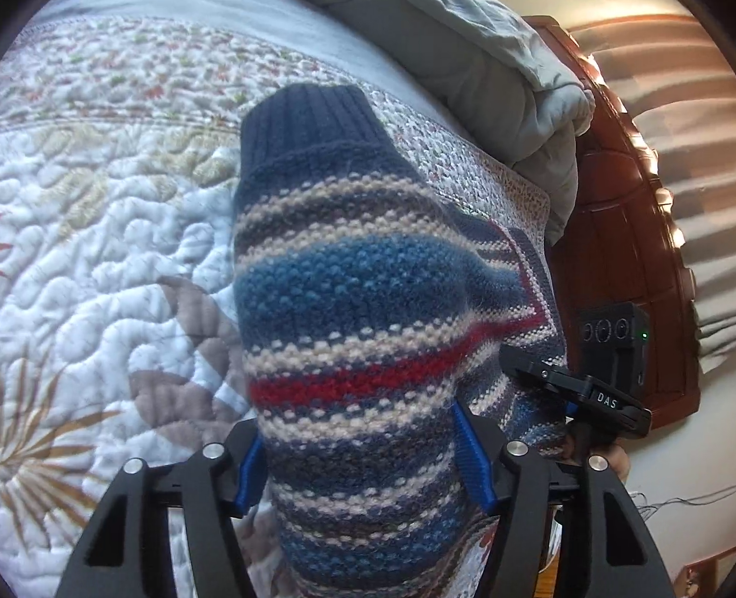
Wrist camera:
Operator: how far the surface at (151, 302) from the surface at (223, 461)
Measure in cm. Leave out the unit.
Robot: 9.7
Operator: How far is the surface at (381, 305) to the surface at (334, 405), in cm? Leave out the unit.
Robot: 3.6
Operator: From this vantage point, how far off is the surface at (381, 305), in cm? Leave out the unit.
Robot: 9.9
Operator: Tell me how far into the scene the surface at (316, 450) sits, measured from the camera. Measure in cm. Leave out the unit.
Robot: 8.4
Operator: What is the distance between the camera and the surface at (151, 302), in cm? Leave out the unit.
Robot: 12.2
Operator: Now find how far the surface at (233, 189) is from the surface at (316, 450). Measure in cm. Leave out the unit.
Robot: 16.6
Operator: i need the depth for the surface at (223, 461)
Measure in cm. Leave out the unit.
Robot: 7.0
